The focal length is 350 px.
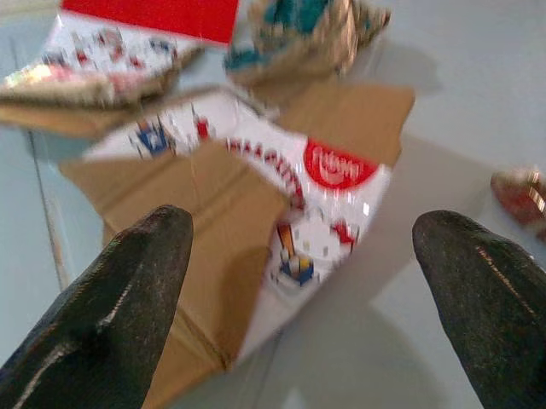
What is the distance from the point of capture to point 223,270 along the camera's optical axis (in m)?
0.12

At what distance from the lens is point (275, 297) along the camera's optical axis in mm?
114

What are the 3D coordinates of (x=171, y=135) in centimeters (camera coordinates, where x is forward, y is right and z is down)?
(15.8, -4.6, -2.8)

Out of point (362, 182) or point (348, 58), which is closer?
point (362, 182)

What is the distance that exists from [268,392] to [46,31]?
0.785ft

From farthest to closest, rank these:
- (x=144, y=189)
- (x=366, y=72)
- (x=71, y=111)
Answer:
(x=366, y=72) > (x=71, y=111) > (x=144, y=189)

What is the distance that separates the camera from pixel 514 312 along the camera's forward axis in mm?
62

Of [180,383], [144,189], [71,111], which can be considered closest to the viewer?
[180,383]

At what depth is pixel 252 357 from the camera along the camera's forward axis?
0.360 ft

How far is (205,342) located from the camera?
0.346 ft

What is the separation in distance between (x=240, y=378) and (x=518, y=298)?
78mm

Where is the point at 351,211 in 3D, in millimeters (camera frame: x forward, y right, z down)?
(130, 30, 5)

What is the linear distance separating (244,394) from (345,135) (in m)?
0.11

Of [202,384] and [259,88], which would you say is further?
[259,88]

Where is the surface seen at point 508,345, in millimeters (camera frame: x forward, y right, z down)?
(63, 43, 27)

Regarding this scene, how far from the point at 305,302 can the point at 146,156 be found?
88 millimetres

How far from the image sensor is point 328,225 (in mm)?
128

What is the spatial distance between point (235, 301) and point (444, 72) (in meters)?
0.19

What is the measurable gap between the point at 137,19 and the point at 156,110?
0.08 meters

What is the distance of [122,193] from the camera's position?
0.435ft

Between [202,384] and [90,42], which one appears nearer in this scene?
[202,384]

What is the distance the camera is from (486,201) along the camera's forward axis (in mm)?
151

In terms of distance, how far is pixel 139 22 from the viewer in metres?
0.21
